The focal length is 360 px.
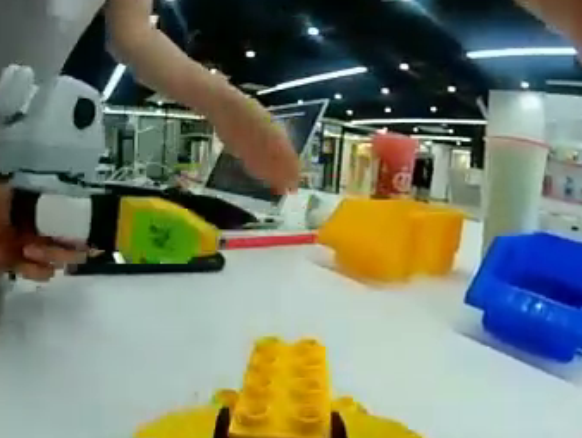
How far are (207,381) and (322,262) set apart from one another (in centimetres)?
28.0

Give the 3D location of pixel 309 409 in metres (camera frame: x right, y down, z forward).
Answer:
(0.006, 0.060, 0.104)

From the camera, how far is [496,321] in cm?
25.0

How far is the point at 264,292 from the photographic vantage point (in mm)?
326

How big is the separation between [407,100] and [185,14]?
134.96 inches

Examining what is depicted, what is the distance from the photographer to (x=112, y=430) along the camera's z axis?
0.417 ft

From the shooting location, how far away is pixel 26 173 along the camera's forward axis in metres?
0.173

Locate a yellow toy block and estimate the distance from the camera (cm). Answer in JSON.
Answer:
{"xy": [284, 409], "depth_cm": 10.6}

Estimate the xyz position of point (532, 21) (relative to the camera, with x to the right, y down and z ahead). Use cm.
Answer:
(241.3, -199.8, 262.4)

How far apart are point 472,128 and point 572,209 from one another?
219.9 centimetres

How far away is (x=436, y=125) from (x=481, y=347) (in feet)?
17.775

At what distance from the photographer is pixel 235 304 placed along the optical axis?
292 mm

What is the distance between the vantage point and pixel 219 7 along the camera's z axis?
3.537m

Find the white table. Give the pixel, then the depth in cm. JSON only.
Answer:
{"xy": [116, 340], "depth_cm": 20.6}

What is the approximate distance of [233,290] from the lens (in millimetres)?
323

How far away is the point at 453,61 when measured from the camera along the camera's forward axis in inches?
160.61

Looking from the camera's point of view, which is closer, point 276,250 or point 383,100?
point 276,250

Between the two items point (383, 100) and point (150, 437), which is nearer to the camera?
point (150, 437)

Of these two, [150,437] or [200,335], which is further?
[200,335]
